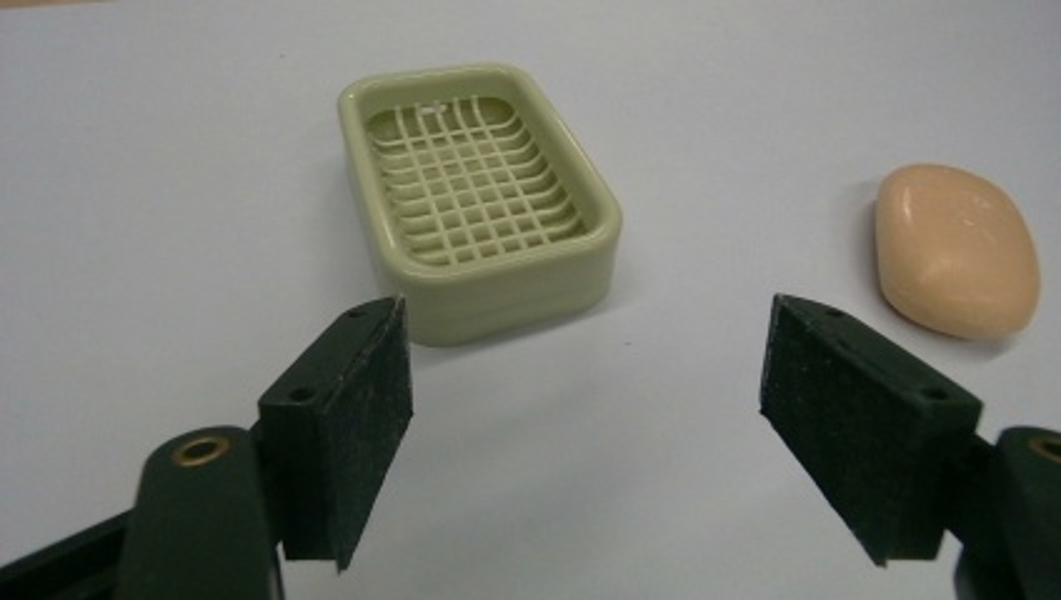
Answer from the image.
I'm curious how wide the dish @ [479, 196] is. I need it in centimetres. Leave out the unit.
Answer: 8.4
Give me the range from the camera to the soap @ [957, 251]. I need it in centimetres. Leave out the unit.
Answer: 20.3
Estimate depth: the dish @ [479, 196]. I need it in centimetres. Leave out the unit.
Answer: 21.1
